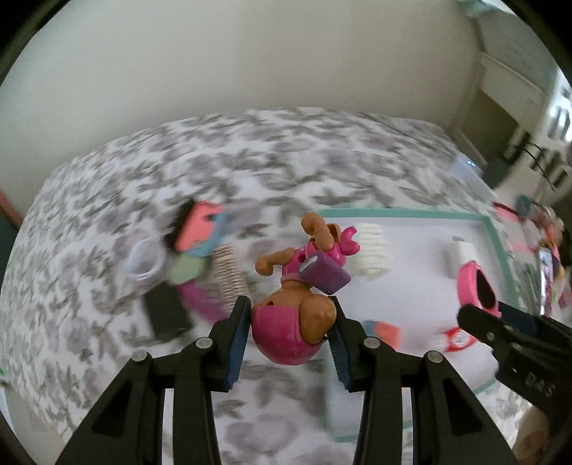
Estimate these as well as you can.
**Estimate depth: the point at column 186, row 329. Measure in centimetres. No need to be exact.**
20 centimetres

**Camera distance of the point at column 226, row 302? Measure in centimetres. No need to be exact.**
21 centimetres

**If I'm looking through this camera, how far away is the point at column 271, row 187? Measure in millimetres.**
291 millimetres

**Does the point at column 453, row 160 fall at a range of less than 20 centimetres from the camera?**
no

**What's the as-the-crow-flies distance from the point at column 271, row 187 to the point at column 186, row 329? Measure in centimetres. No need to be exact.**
21 centimetres

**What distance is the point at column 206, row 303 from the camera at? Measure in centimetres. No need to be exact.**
21 centimetres

